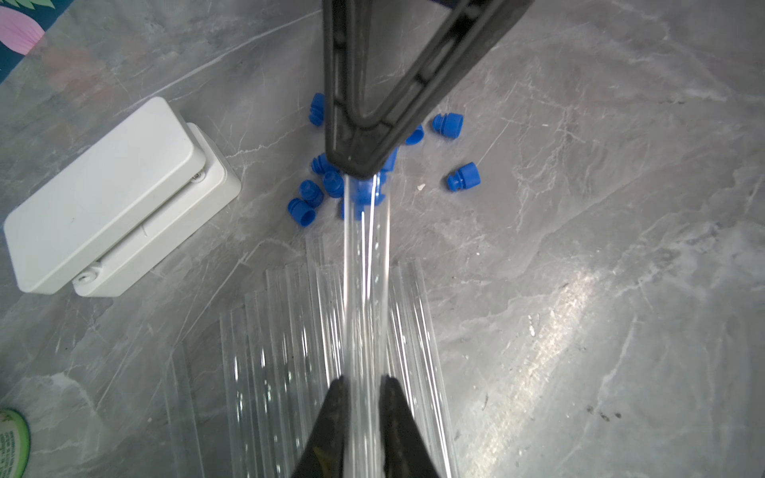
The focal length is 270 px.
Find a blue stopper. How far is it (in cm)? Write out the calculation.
Pixel: (447, 123)
Endpoints: (432, 120), (461, 127)
Span in pixels = √((461 − 432)² + (127 − 120)²) = 30 px
Physical span ≈ 2.3 cm
Depth = focal length × physical span / span in pixels = 270 × 2.3 / 30 = 20.7 cm
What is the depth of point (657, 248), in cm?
16.9
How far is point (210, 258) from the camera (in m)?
0.216
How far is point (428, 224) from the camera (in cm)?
19.5
